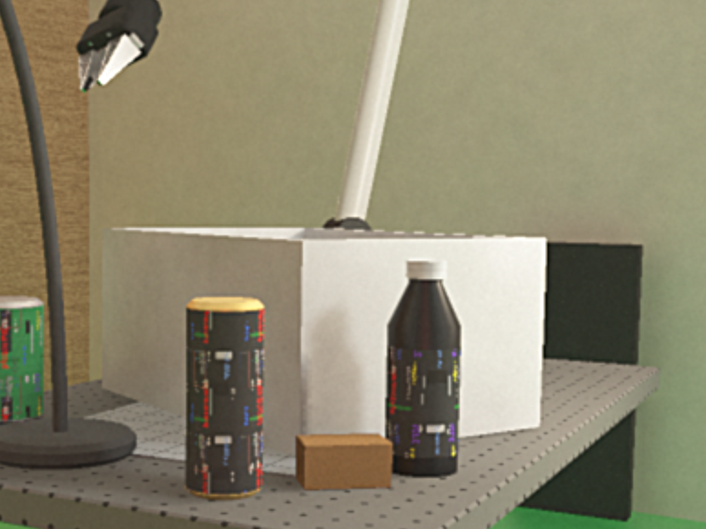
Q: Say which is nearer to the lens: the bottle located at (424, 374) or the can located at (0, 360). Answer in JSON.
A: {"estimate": "bottle"}
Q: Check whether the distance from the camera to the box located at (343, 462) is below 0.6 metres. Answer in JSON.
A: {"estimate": false}
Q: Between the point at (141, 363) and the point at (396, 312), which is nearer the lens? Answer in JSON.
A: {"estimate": "point at (396, 312)"}
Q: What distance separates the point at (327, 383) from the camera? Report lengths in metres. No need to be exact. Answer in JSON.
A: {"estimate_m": 0.88}
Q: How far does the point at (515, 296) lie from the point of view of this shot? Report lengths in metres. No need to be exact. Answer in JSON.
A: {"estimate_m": 1.00}
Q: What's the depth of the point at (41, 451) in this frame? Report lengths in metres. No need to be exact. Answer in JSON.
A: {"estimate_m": 0.81}
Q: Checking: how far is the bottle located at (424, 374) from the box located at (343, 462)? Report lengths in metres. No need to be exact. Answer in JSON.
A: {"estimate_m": 0.09}
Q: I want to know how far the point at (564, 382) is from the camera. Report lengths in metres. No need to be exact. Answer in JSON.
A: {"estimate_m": 1.31}
